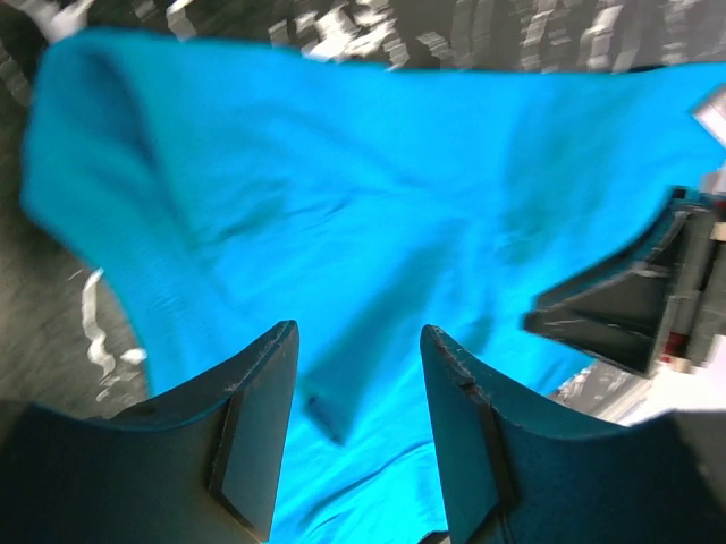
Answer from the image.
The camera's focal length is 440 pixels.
**what is distance between the surface at (185, 390) and the surface at (588, 102)**
It comes to 0.336 m.

**Range to the surface at (398, 258)?**
0.255 m or so.

**I'd like the distance from the camera to the surface at (588, 102).**
The camera is 0.315 m from the surface at (588, 102).

**distance from camera to the surface at (642, 22)?**
Roughly 0.323 m.

